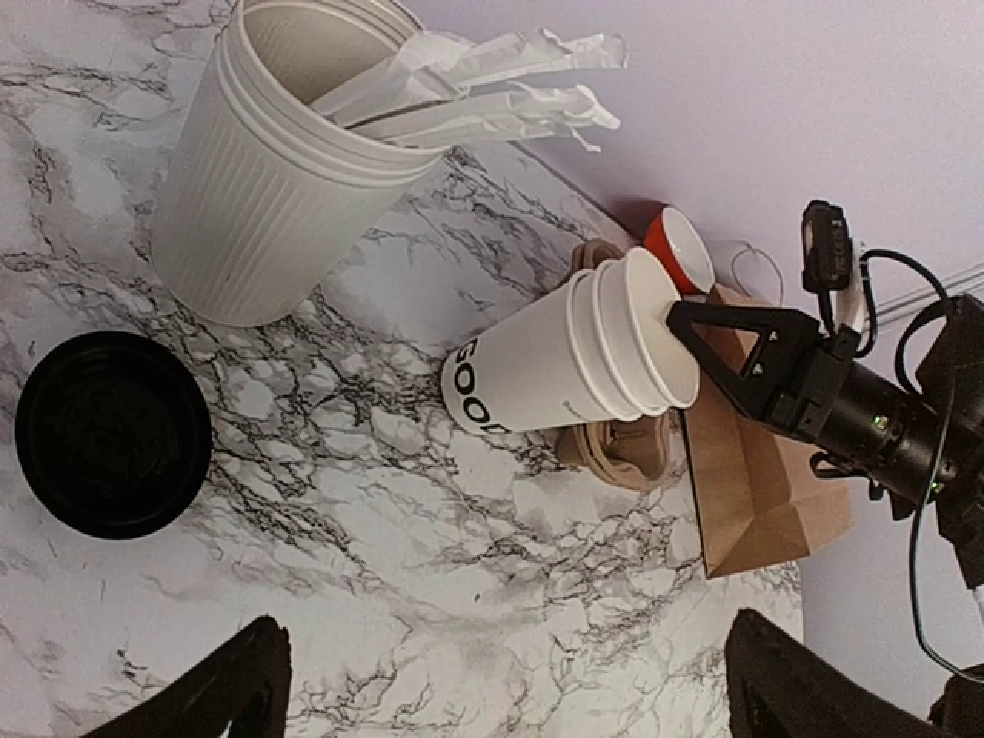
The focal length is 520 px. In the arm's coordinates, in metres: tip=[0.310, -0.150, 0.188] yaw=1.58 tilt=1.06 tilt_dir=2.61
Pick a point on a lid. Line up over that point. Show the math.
Lid: at (114, 429)
Going straight down, the gripper lands at: (255, 604)
Offset right in the image ~ -0.081 m
Offset up in the image ~ 0.068 m
Image right, in the arm's axes = (cos(yaw), sin(yaw)) = (cos(1.58), sin(1.58)) = (-0.009, 1.000)
Image up, in the arm's axes = (-sin(yaw), cos(yaw)) = (-1.000, -0.009)
Move = offset right * image right + offset up * image up = -0.081 * (-0.009, 1.000) + 0.068 * (-1.000, -0.009) = (-0.067, -0.082) m
Target = tip + move = (0.310, -0.150) + (-0.067, -0.082) = (0.243, -0.232) m
Length of the move = sqrt((-0.067)**2 + (-0.082)**2) = 0.106 m
Lined up before moving (within 0.02 m)? 0.106 >= 0.02, so no
